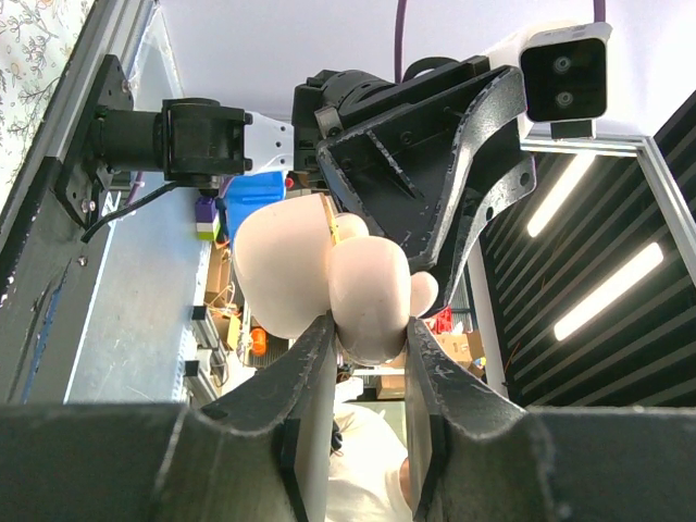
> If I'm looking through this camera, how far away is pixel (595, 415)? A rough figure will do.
About 3cm.
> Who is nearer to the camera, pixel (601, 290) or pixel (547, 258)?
Pixel (601, 290).
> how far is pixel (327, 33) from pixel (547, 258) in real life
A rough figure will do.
About 341cm.
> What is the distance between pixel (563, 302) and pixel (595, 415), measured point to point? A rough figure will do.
About 382cm.
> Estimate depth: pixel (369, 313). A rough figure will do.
About 12cm.
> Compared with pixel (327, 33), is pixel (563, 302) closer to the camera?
No.
